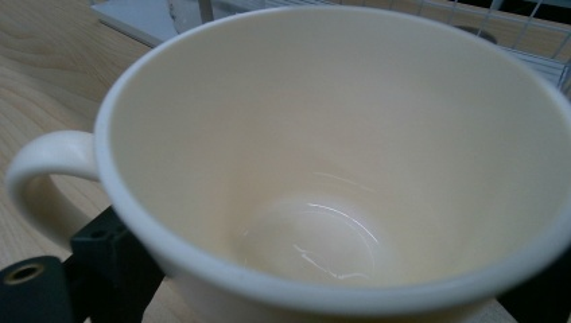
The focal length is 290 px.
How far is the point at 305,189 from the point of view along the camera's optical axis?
0.135 meters

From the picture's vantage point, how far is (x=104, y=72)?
0.774ft

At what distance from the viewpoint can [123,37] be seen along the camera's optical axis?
0.924 ft

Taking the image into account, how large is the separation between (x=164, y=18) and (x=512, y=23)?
0.334 metres

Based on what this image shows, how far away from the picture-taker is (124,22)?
27.3 cm

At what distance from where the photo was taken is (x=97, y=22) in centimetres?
30.7

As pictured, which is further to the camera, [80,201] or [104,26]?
[104,26]

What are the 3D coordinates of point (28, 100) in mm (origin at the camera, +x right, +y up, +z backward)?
(-185, 45, -211)

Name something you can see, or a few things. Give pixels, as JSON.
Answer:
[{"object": "handle", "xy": [47, 167]}]

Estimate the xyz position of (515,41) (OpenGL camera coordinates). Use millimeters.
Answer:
(203, 107, -255)

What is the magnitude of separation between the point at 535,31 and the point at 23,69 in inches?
17.82

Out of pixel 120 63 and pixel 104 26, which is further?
pixel 104 26

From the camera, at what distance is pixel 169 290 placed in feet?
0.362

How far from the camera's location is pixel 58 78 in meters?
0.231

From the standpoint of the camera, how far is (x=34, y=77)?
0.765 ft

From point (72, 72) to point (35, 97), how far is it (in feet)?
0.121

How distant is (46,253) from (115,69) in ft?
0.543

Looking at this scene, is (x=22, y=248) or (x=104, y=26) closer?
(x=22, y=248)
